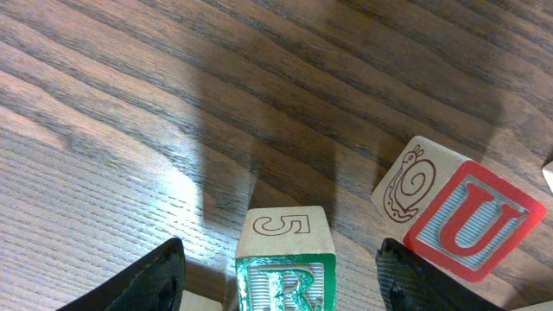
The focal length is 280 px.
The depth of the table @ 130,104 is four inches.
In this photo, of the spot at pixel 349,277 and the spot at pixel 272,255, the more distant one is the spot at pixel 349,277.
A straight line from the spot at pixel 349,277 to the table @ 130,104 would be four inches long.
